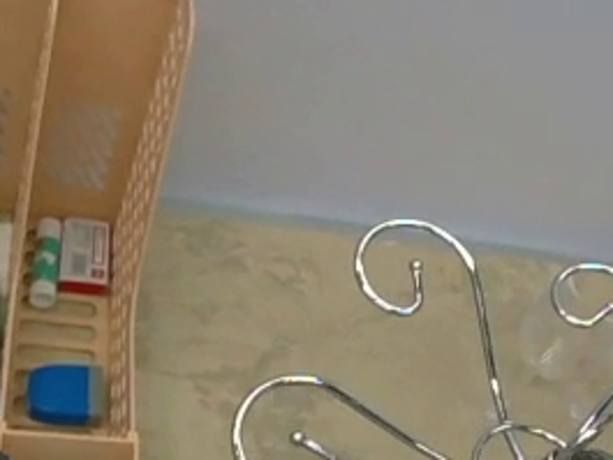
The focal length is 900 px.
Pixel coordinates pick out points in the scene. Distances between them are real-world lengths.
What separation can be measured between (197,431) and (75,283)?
6.07 inches

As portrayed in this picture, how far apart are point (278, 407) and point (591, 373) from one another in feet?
1.141

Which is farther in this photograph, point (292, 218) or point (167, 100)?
point (292, 218)

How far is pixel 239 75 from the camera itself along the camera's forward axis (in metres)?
0.786

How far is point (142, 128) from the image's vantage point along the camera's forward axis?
0.703m

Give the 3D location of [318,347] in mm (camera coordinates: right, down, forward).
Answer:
(10, 104, 785)

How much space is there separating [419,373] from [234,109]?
288mm

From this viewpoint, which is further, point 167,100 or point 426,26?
point 426,26

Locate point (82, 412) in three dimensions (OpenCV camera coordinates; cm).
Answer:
(-15.9, 13.0, 63.3)

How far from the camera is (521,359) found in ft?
2.836

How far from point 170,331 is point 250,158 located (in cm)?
19.8

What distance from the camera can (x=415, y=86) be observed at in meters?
0.824

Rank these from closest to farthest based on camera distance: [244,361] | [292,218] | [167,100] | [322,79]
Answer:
[167,100], [244,361], [322,79], [292,218]

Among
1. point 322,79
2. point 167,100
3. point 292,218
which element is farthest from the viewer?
point 292,218

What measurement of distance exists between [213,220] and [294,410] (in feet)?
0.692

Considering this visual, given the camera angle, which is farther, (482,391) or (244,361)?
(482,391)

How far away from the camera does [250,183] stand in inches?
34.60

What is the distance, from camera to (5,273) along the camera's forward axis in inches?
27.28

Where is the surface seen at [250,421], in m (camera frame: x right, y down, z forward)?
(-0.044, 0.153, 0.708)

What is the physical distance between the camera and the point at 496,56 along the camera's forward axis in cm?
81.4

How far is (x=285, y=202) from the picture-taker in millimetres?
900

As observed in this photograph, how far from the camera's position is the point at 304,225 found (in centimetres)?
88.8

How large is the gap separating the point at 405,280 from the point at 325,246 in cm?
8.7
